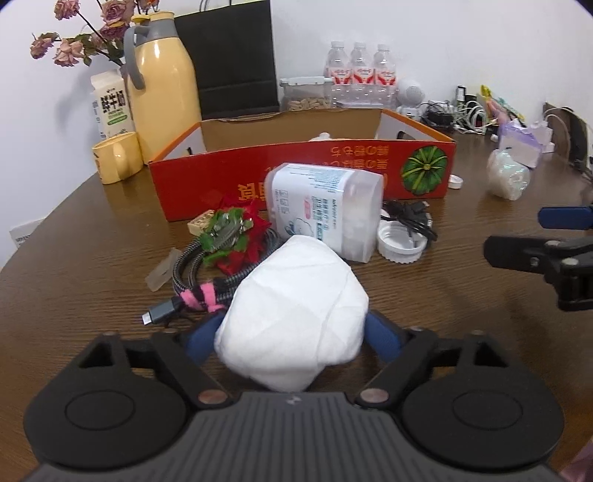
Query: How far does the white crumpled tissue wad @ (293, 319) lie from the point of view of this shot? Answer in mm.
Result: It's roughly 129 millimetres from the lens.
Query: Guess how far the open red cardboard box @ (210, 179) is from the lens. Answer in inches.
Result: Somewhere near 10.0 inches.
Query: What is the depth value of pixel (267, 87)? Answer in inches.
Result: The camera is 21.1 inches from pixel (267, 87).
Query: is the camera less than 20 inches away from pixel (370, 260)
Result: Yes
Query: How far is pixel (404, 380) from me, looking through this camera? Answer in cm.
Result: 6.5 centimetres from the camera.
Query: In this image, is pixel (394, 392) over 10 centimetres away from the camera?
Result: No
